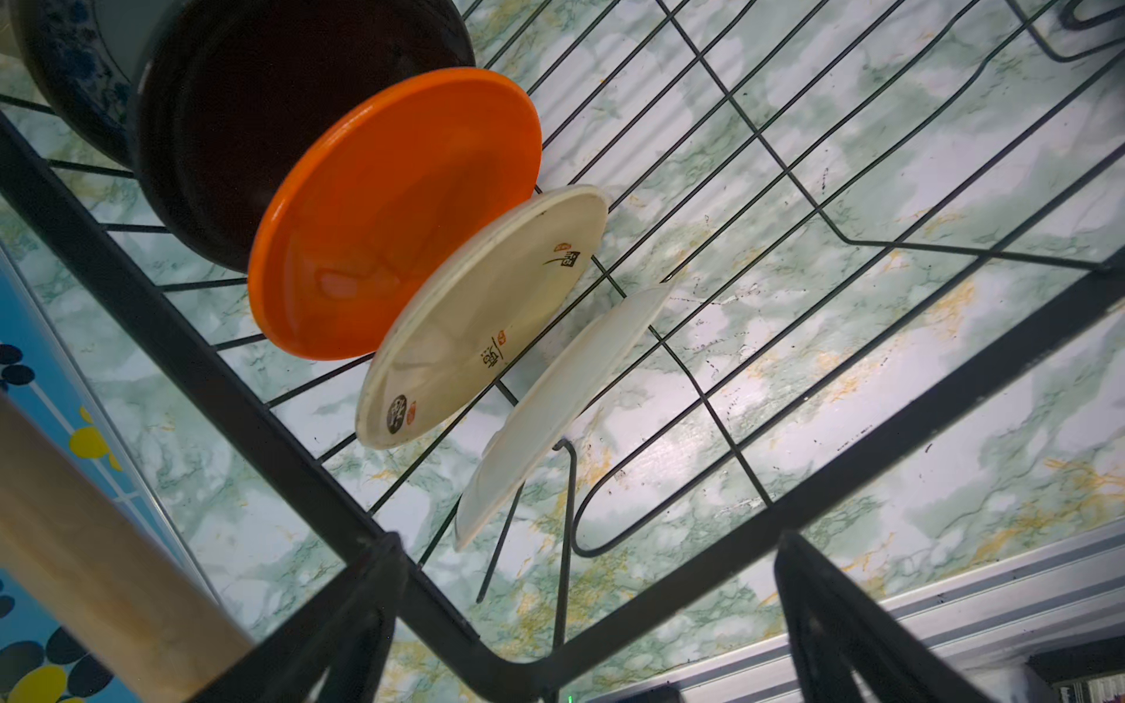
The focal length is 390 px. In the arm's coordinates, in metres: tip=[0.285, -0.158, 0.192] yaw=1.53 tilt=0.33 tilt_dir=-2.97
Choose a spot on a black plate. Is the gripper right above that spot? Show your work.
Black plate: pixel (255, 74)
Spot straight below the gripper: (601, 365)
Error right in the image ≈ -0.125 m
Error up in the image ≈ 0.128 m
Image right, in the arm's axes = (cos(yaw), sin(yaw)) = (cos(1.53), sin(1.53)) = (0.041, 0.999)
Image up, in the arm's axes = (-sin(yaw), cos(yaw)) = (-0.999, 0.041)
Move = error right × image right + error up × image up = -0.125 × (0.041, 0.999) + 0.128 × (-0.999, 0.041) = (-0.133, -0.120) m
Goal = tip + move = (0.285, -0.158) + (-0.133, -0.120) = (0.152, -0.278) m
Distance to move = √((-0.133)² + (-0.120)²) = 0.179 m
Lined up (within 0.02 m)? 0.179 ≥ 0.02, so no
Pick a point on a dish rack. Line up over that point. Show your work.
Dish rack: pixel (208, 393)
Spot straight below the gripper: (601, 365)
Error right in the image ≈ -0.128 m
Error up in the image ≈ 0.024 m (measured parallel to the ground, though from here the point appears below the landing spot)
Image right, in the arm's axes = (cos(yaw), sin(yaw)) = (cos(1.53), sin(1.53)) = (0.041, 0.999)
Image up, in the arm's axes = (-sin(yaw), cos(yaw)) = (-0.999, 0.041)
Move = error right × image right + error up × image up = -0.128 × (0.041, 0.999) + 0.024 × (-0.999, 0.041) = (-0.029, -0.127) m
Goal = tip + move = (0.285, -0.158) + (-0.029, -0.127) = (0.256, -0.285) m
Distance to move = √((-0.029)² + (-0.127)²) = 0.130 m
Already lined up (within 0.02 m)? 0.130 ≥ 0.02, so no
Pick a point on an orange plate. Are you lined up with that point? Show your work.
Orange plate: pixel (423, 164)
Spot straight below the gripper: (601, 365)
Error right in the image ≈ -0.072 m
Error up in the image ≈ 0.103 m
Image right, in the arm's axes = (cos(yaw), sin(yaw)) = (cos(1.53), sin(1.53)) = (0.041, 0.999)
Image up, in the arm's axes = (-sin(yaw), cos(yaw)) = (-0.999, 0.041)
Move = error right × image right + error up × image up = -0.072 × (0.041, 0.999) + 0.103 × (-0.999, 0.041) = (-0.106, -0.068) m
Goal = tip + move = (0.285, -0.158) + (-0.106, -0.068) = (0.179, -0.226) m
Distance to move = √((-0.106)² + (-0.068)²) = 0.126 m
Lined up (within 0.02 m)? 0.126 ≥ 0.02, so no
